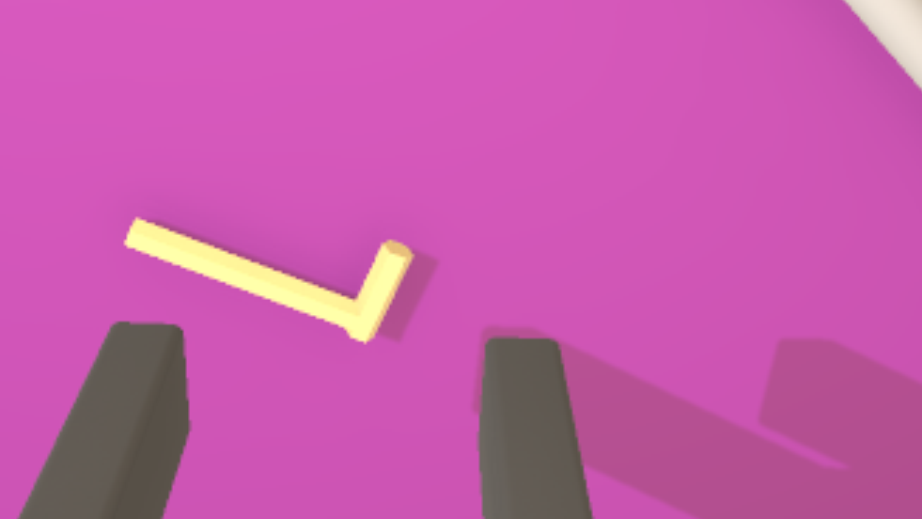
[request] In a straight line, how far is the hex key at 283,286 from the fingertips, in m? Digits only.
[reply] 0.045
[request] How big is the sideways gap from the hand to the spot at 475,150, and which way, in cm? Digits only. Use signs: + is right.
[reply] 2.2
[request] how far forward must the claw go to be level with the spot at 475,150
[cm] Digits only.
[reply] 4.9
